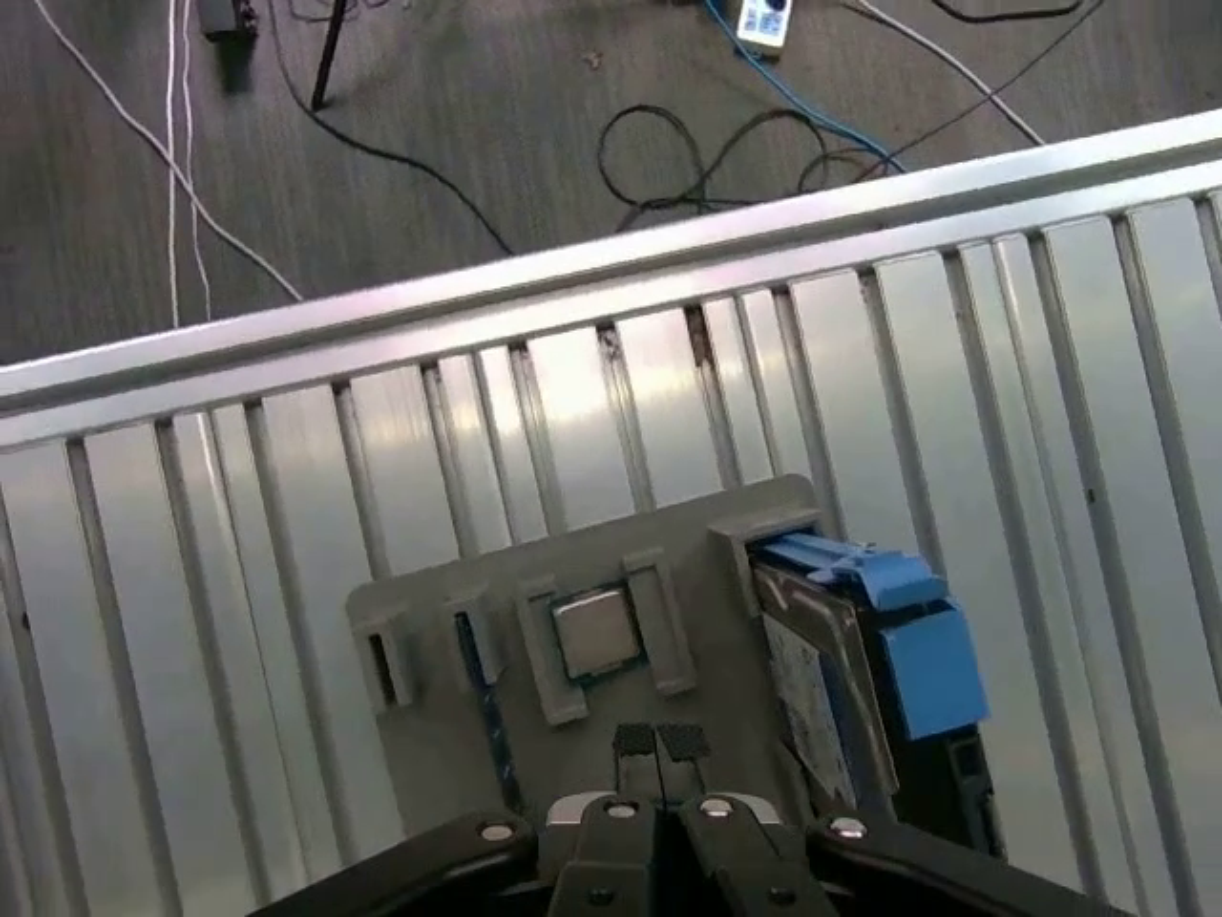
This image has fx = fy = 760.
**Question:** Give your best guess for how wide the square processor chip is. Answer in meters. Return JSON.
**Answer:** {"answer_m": 0.032}

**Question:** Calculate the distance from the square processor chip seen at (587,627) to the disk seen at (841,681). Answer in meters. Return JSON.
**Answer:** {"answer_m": 0.132}

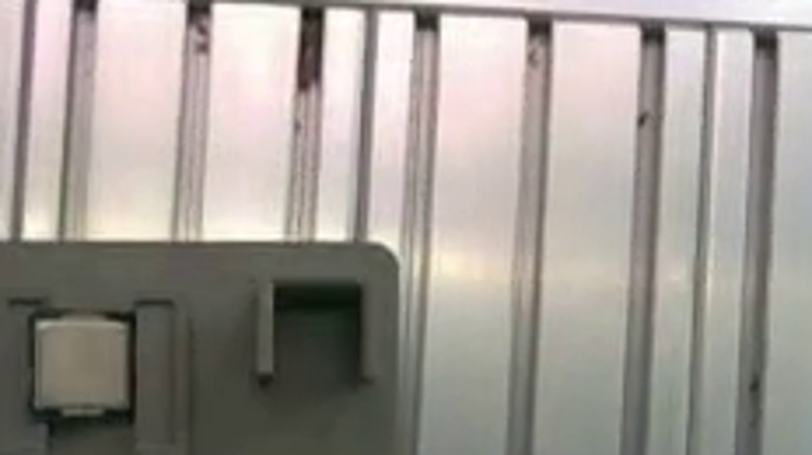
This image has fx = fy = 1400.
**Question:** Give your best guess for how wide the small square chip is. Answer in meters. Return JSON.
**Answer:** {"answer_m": 0.032}

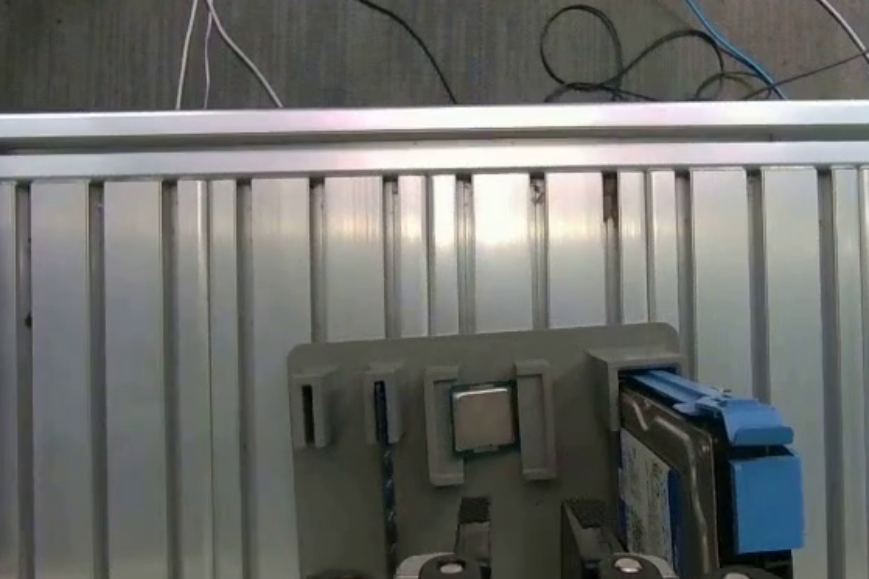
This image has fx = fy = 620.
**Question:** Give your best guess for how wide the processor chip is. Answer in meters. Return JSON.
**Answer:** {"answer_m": 0.031}

